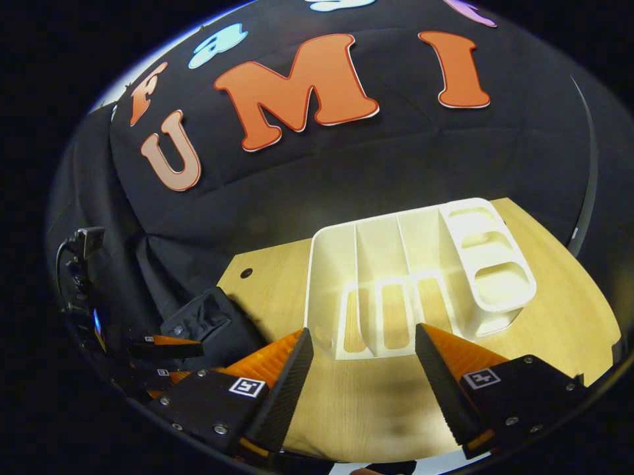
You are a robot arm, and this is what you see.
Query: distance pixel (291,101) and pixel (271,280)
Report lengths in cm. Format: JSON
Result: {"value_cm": 56.7}
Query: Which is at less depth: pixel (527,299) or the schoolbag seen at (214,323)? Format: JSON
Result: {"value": "pixel (527,299)"}
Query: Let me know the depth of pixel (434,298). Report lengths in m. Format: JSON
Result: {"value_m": 0.365}
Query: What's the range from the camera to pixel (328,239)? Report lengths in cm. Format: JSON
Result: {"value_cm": 40.5}
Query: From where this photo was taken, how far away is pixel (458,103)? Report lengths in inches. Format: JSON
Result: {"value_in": 12.3}
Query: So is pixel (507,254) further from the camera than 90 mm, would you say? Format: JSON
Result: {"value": true}
